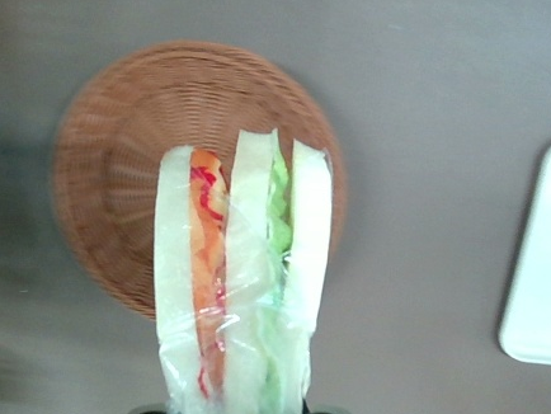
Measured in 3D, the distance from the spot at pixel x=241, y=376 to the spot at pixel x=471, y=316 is 0.52 metres.
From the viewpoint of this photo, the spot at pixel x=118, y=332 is 0.60 metres away.
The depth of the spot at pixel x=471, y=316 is 0.57 metres.
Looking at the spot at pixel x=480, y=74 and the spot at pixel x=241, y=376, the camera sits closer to the spot at pixel x=241, y=376.
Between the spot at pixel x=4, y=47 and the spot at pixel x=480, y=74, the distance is 0.49 metres.
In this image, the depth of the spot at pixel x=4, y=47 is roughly 0.52 metres.
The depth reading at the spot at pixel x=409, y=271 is 0.56 metres.
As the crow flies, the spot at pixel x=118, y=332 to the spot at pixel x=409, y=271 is 0.36 metres.
